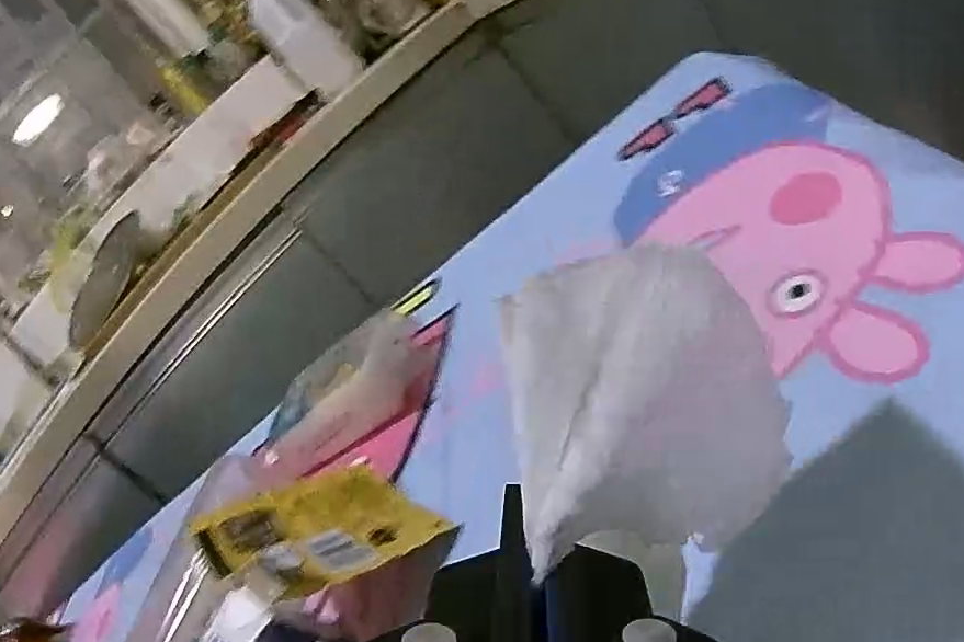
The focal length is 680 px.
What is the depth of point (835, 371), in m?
0.197
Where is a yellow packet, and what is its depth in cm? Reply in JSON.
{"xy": [312, 534], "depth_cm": 25.3}
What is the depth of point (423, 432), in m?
0.333
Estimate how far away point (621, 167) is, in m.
0.382
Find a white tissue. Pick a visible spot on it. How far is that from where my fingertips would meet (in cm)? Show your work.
Where the fingertips would meet: at (535, 530), depth ≈ 12.9 cm
White tissue: at (646, 404), depth ≈ 11.9 cm
Forward = object depth - fingertip depth = 11.9 - 12.9 = -1.0 cm
Right of the fingertips ≈ 2.0 cm
Down from the fingertips ≈ -2.6 cm
Distance = √(forward² + right² + down²) = √((-1.0)² + 2.0² + (-2.6)²) = 3.4 cm
